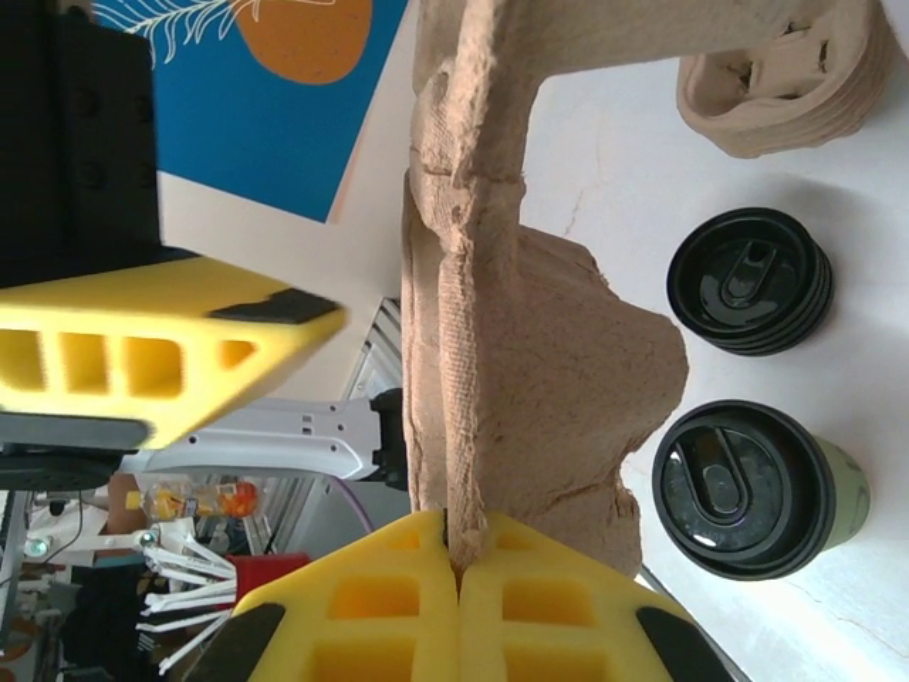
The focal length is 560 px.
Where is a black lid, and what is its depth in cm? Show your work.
Location: (743, 483)
Edge pixels: (743, 402), (743, 578)
Apparent size = 578 − 402 = 176 px
True size ≈ 8.5 cm
Distance from the camera = focal length × true size / apparent size = 560 × 8.5 / 176 = 27.0 cm
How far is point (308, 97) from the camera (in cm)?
64.5
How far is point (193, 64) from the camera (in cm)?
57.6
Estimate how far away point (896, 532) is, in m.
0.311
